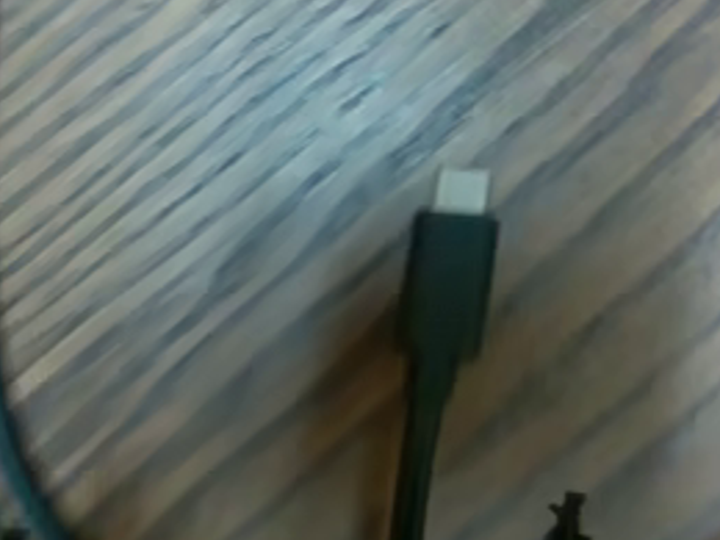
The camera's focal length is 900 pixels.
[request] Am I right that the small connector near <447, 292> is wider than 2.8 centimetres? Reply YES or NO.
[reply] NO
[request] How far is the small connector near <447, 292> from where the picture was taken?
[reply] 12.8 centimetres
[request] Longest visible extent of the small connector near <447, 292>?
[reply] 2.8 centimetres
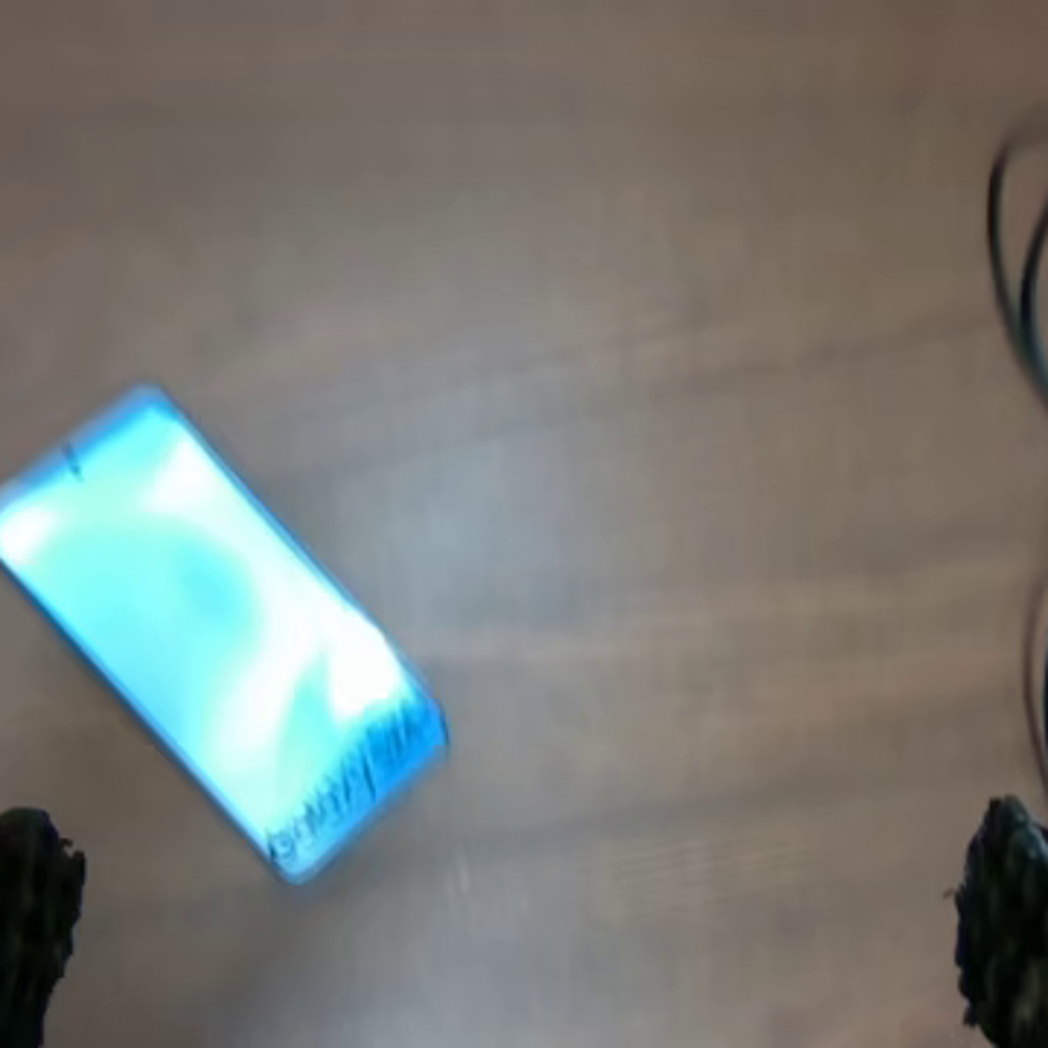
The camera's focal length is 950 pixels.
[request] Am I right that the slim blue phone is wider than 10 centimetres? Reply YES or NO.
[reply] NO
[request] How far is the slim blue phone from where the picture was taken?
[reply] 31.9 centimetres
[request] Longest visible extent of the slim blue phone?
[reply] 16.3 centimetres
